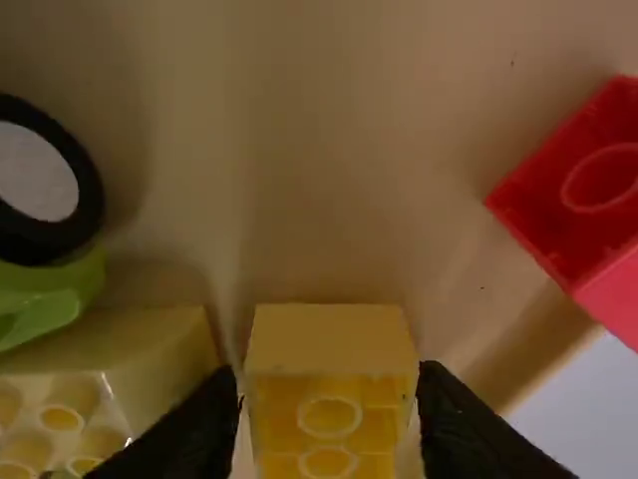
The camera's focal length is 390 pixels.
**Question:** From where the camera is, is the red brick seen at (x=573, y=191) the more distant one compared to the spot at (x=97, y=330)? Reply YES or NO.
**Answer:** NO.

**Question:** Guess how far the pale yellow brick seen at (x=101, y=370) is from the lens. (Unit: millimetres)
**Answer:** From the lens, the pale yellow brick seen at (x=101, y=370) is about 67 millimetres away.

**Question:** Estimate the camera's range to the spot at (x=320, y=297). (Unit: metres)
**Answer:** Seen from the camera, the spot at (x=320, y=297) lies at a depth of 0.091 metres.

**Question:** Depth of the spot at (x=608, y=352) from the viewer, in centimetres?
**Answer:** Relative to the camera, the spot at (x=608, y=352) sits at a depth of 10.5 centimetres.

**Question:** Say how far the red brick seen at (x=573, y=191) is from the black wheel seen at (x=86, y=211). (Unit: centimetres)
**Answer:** Taking depth into account, the red brick seen at (x=573, y=191) and the black wheel seen at (x=86, y=211) are 8.4 centimetres apart.

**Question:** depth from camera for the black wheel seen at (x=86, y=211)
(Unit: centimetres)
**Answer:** In camera coordinates, the black wheel seen at (x=86, y=211) has a depth of 7.2 centimetres.

